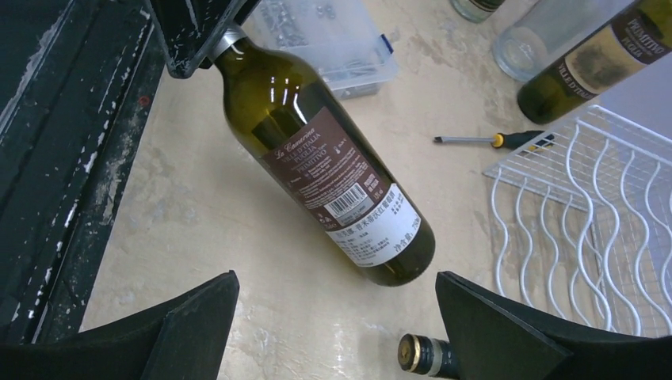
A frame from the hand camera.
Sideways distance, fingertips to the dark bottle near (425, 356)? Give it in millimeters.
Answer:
68 mm to the right
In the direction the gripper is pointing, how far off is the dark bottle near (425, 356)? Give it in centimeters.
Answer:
Roughly 3 cm
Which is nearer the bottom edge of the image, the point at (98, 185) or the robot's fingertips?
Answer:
The robot's fingertips
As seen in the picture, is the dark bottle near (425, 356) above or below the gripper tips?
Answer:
Below
